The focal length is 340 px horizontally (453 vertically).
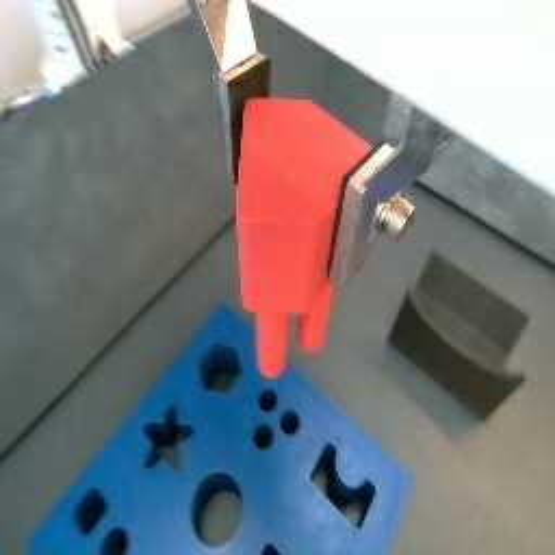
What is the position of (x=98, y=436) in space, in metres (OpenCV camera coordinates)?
(-0.183, 0.125, 0.357)

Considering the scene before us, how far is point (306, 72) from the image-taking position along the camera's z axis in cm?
58.5

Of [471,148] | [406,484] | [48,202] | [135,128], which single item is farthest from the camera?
[471,148]

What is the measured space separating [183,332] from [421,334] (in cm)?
27.6

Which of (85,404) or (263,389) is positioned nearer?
(263,389)

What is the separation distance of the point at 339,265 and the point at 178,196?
361 mm

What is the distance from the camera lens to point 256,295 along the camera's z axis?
5.59 inches

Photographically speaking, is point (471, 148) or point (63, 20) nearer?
point (63, 20)

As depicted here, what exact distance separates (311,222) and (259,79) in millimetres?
56

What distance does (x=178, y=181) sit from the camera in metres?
0.454

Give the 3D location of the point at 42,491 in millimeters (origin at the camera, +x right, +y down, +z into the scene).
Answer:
(-226, 156, 332)

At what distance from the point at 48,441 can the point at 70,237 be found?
16.6cm

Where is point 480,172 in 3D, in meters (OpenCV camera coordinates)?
(0.309, -0.119, 0.497)

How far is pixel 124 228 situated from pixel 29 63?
0.532 m

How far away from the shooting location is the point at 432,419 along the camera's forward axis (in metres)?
0.367

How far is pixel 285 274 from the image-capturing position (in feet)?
0.439

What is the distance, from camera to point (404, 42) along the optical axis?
0.073m

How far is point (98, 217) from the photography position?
0.397 m

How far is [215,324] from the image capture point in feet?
1.199

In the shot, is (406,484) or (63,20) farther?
(63,20)

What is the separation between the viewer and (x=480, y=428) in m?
0.362

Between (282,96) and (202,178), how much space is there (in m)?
0.184

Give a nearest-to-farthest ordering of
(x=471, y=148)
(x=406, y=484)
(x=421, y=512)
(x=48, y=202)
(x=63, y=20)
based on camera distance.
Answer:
(x=406, y=484) → (x=421, y=512) → (x=48, y=202) → (x=63, y=20) → (x=471, y=148)
